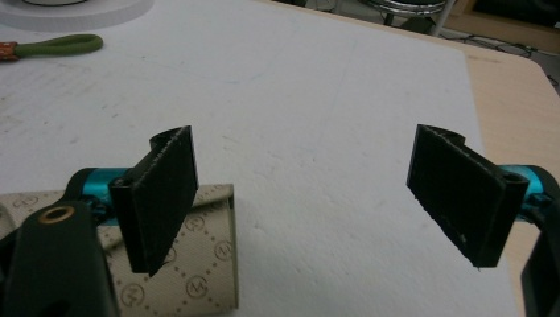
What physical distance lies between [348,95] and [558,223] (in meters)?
0.20

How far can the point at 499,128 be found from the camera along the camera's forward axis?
274mm

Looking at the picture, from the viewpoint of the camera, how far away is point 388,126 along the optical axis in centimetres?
23.0

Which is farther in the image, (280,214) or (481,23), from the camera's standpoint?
(481,23)

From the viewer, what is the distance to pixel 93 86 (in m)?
0.23

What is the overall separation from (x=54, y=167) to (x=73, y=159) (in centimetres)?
1.0

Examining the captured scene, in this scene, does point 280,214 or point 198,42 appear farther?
point 198,42

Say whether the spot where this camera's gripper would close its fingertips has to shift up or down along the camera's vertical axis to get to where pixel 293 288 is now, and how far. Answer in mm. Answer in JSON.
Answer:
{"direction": "down", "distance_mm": 56}

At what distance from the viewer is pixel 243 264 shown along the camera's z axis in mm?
143

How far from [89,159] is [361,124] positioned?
7.62 inches

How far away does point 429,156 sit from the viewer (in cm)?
9.6

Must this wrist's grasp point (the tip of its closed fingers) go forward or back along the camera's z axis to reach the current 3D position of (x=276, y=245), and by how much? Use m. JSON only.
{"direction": "forward", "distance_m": 0.039}

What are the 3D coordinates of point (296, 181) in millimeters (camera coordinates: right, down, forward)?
(11, 15, 182)

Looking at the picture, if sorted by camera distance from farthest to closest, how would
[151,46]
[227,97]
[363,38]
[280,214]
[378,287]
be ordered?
[363,38], [151,46], [227,97], [280,214], [378,287]

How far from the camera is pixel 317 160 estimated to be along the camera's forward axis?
7.74 inches

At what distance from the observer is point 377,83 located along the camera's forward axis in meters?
0.27

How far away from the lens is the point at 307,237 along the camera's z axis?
15.6cm

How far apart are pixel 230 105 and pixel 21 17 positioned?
0.24 m

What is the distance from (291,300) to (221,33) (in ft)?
0.94

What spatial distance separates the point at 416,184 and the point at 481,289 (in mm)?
87

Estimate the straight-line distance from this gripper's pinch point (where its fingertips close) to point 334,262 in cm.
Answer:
6.2

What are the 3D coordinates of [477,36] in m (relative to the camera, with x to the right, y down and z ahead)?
(1.398, -0.862, 2.012)

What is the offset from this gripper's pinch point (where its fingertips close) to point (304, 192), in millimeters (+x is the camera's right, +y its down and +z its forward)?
(7, 14, 65)

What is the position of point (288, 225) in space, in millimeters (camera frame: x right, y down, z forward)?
(5, 37, 160)

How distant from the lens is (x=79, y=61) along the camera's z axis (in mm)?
258

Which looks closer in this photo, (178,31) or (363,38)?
(178,31)

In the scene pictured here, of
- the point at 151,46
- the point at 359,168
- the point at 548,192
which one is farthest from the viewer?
the point at 151,46
